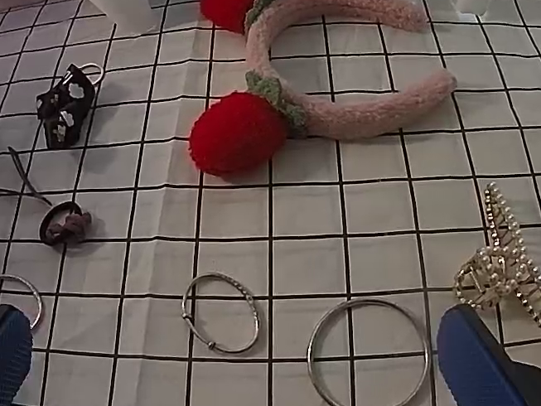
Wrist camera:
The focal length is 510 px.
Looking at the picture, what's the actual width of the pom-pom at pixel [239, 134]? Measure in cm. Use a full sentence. The width of the pom-pom at pixel [239, 134] is 6.3cm.
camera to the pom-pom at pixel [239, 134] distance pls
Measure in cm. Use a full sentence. The pom-pom at pixel [239, 134] appears at a camera distance of 33.0cm.
